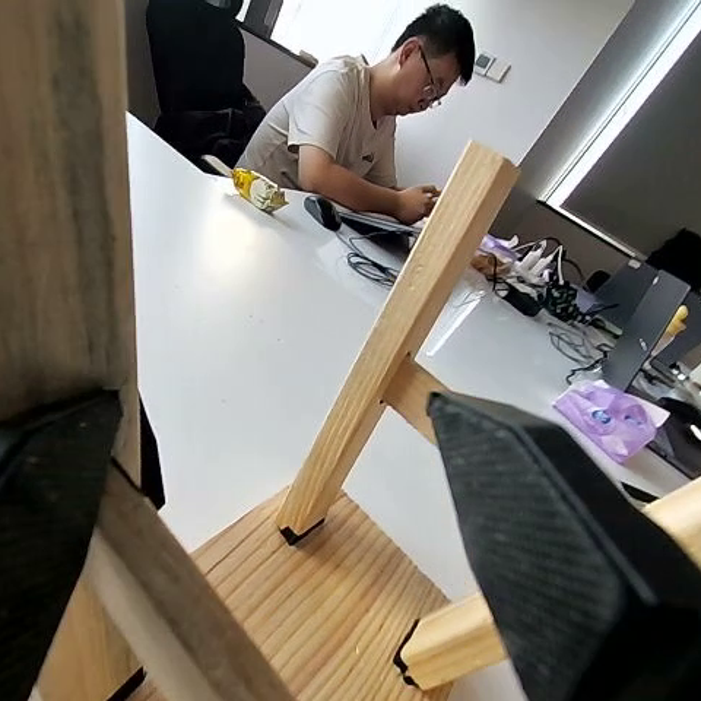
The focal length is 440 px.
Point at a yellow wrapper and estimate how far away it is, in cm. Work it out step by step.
Location: (253, 186)
Edge pixels: (233, 173), (280, 205)
Apparent span = sqrt((280 - 233)^2 + (205 - 173)^2) = 57 px
True span ≈ 9.6 cm
Distance from the camera = focal length * true span / apparent span = 440 * 9.6 / 57 = 74.1 cm
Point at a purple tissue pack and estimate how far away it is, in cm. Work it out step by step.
Location: (619, 422)
Edge pixels: (588, 437), (627, 392)
Apparent span = sqrt((627 - 588)^2 + (437 - 392)^2) = 60 px
True span ≈ 8.4 cm
Distance from the camera = focal length * true span / apparent span = 440 * 8.4 / 60 = 61.6 cm
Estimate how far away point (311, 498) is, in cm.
25.5
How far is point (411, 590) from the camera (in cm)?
28.4
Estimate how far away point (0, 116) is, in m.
0.061
